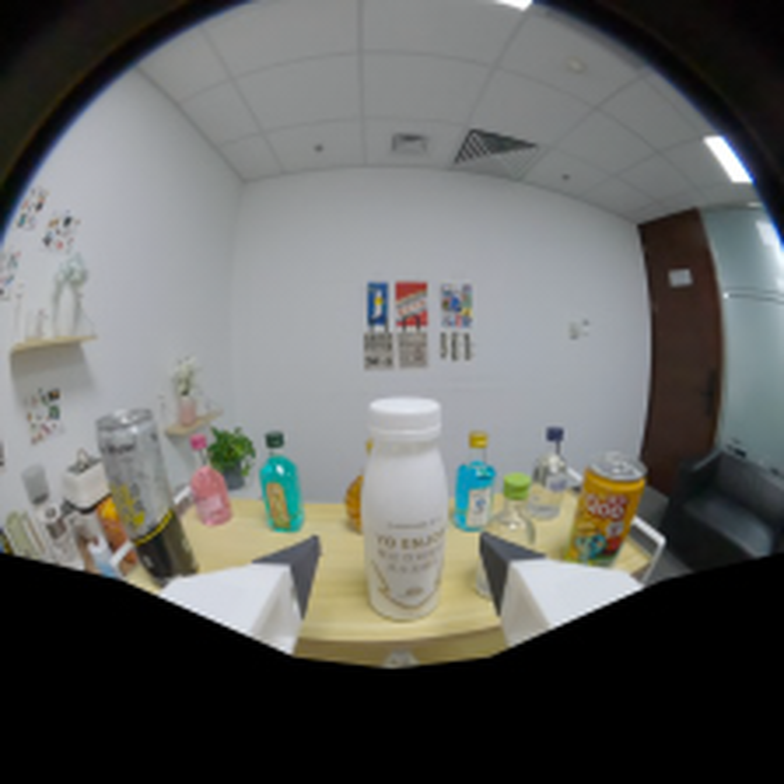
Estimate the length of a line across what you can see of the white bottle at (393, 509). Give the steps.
True size ≈ 4.7 cm
Edges: (362, 509), (446, 509)
Apparent size = 446 − 362 = 84 px
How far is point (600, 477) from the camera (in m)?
0.176
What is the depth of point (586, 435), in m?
2.175
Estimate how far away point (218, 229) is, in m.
1.520
